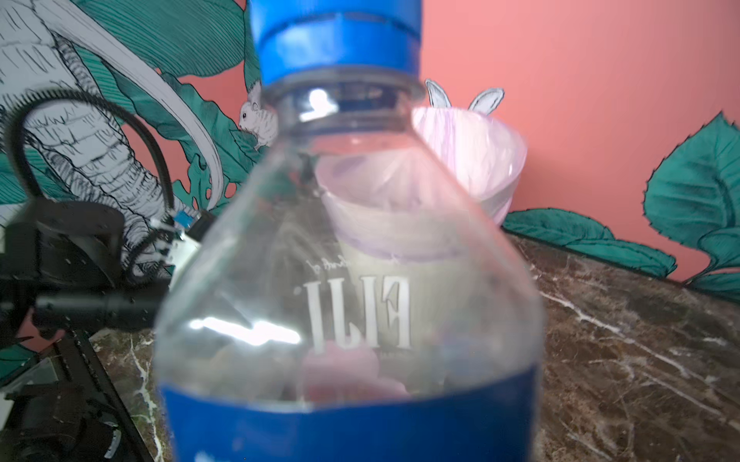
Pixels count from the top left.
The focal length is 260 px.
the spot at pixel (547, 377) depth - 0.403 meters
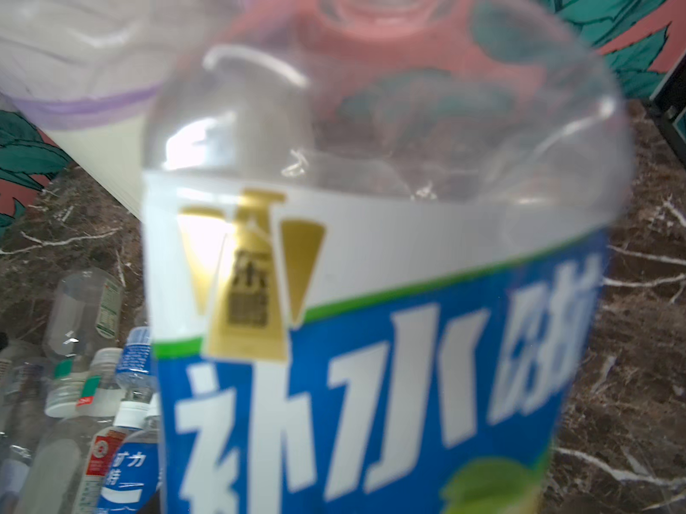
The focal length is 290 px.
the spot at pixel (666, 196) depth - 0.376 meters
